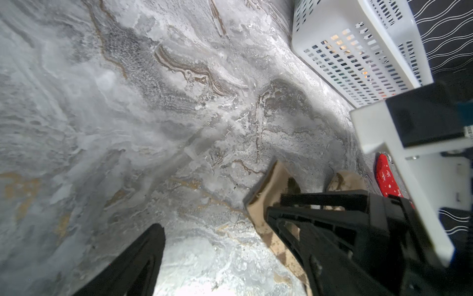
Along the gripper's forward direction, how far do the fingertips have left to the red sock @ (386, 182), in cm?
Around 22.5 cm.
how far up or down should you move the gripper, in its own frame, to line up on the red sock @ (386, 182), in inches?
Down by 6.1 in.
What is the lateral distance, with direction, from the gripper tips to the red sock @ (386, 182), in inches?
Right by 13.4 in.
